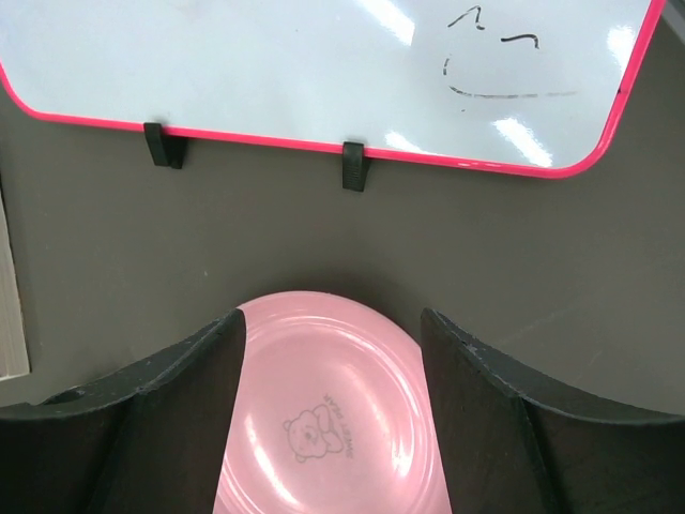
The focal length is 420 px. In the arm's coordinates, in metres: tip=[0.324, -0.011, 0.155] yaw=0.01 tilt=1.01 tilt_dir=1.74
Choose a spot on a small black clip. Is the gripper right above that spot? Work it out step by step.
Small black clip: pixel (167, 149)
Going straight down, the gripper lands at: (381, 313)
Offset right in the image ≈ -0.151 m
Offset up in the image ≈ 0.116 m
Image right, in the arm's axes = (cos(yaw), sin(yaw)) = (cos(0.01), sin(0.01)) = (1.000, 0.010)
Image up, in the arm's axes = (-sin(yaw), cos(yaw)) = (-0.010, 1.000)
Move = offset right × image right + offset up × image up = -0.151 × (1.000, 0.010) + 0.116 × (-0.010, 1.000) = (-0.152, 0.114) m
Goal = tip + move = (0.324, -0.011) + (-0.152, 0.114) = (0.172, 0.103) m
Length of the move = √((-0.152)² + 0.114²) = 0.190 m
Lined up (within 0.02 m)? 0.190 ≥ 0.02, so no
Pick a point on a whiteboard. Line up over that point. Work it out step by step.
Whiteboard: pixel (488, 85)
Going straight down, the gripper lands at: (381, 313)
Offset right in the image ≈ 0.065 m
Offset up in the image ≈ 0.123 m
Image right, in the arm's axes = (cos(yaw), sin(yaw)) = (cos(0.01), sin(0.01)) = (1.000, 0.010)
Image up, in the arm's axes = (-sin(yaw), cos(yaw)) = (-0.010, 1.000)
Move = offset right × image right + offset up × image up = 0.065 × (1.000, 0.010) + 0.123 × (-0.010, 1.000) = (0.064, 0.124) m
Goal = tip + move = (0.324, -0.011) + (0.064, 0.124) = (0.388, 0.113) m
Length of the move = √(0.064² + 0.124²) = 0.140 m
Lined up already (within 0.02 m)? 0.140 ≥ 0.02, so no
